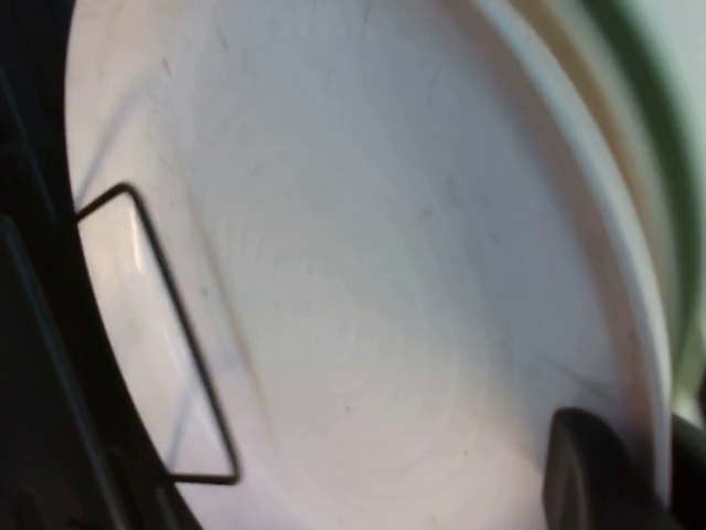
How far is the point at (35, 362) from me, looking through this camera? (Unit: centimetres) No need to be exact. 25 cm.
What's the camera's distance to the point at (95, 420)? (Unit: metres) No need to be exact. The depth is 0.25 m.
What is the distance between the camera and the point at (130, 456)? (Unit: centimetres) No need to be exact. I'd estimate 26 cm.
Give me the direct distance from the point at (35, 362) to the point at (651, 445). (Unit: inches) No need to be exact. I'd say 8 in.
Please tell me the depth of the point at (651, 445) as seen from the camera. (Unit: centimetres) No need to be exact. 11 cm or so.
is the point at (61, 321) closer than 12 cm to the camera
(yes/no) No.
